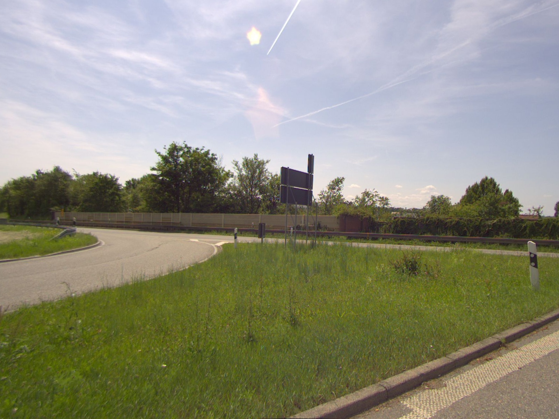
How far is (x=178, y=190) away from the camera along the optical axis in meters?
51.0

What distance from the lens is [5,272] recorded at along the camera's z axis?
9.14m

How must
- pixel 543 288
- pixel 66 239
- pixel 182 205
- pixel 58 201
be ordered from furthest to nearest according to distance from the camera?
pixel 58 201 > pixel 182 205 > pixel 66 239 > pixel 543 288

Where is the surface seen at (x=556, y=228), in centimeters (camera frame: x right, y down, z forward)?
(1821, 121, 2161)

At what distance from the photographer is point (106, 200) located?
192 ft

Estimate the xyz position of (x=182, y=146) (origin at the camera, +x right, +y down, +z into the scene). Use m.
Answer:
(-12.77, -7.98, 46.32)

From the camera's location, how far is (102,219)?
5151 centimetres

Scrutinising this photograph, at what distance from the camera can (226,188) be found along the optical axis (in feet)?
141

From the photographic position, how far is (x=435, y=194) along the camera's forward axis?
51152 mm

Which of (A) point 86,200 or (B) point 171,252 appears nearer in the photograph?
(B) point 171,252

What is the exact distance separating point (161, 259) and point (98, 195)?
52.5m

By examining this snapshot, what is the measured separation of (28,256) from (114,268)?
4577 mm

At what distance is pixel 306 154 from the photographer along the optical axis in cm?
1735

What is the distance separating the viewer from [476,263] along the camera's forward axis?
921cm

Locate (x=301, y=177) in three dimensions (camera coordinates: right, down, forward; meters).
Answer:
(1.09, -1.52, 16.81)

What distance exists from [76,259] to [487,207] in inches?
1221

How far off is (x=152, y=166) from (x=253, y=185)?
43.3 feet

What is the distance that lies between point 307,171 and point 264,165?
28159 mm

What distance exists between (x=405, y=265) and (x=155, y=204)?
1625 inches

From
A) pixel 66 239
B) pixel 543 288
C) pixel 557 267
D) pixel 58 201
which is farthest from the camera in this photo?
pixel 58 201

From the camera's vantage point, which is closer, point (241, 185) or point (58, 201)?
point (241, 185)

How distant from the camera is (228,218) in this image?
124 ft

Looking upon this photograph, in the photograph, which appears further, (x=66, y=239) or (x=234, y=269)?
(x=66, y=239)
